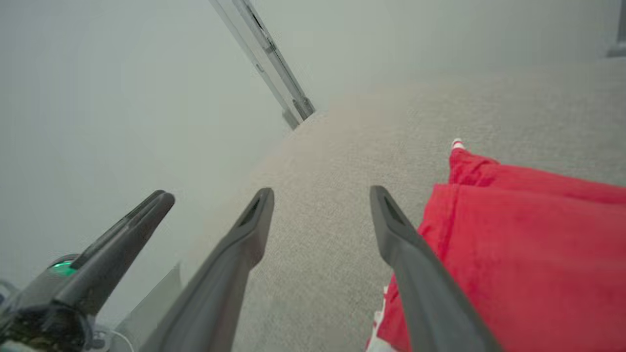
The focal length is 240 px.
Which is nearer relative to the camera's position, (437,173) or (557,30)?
(437,173)

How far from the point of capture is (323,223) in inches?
10.91

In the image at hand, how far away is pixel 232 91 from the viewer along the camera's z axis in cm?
86.2

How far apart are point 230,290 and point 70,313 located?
0.145 metres

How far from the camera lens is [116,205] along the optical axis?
70.2 cm

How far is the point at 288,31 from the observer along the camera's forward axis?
923 millimetres

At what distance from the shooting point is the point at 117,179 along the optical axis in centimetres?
70.2

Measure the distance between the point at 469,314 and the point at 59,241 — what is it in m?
0.944

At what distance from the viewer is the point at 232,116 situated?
2.871ft

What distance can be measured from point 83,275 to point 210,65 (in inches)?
33.12

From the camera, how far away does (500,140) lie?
235 mm

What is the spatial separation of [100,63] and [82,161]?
0.275 m

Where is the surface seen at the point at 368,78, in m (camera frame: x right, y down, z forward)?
(0.193, -0.334, 0.835)

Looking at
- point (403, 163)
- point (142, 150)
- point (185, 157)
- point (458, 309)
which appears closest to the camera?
point (458, 309)

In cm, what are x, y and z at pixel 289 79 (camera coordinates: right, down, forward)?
(-10.6, -43.1, 108.4)

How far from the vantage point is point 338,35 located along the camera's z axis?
79.4cm

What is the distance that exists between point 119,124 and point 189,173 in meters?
0.239

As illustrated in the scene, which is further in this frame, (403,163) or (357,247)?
(403,163)

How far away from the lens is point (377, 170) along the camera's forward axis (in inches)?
11.62

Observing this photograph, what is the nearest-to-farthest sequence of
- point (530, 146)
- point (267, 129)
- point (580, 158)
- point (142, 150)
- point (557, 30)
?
point (580, 158) → point (530, 146) → point (557, 30) → point (142, 150) → point (267, 129)

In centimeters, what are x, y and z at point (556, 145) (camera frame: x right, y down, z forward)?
(21.0, -2.6, 20.0)

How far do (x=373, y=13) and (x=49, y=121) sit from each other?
90.2 centimetres

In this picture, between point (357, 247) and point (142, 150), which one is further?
point (142, 150)
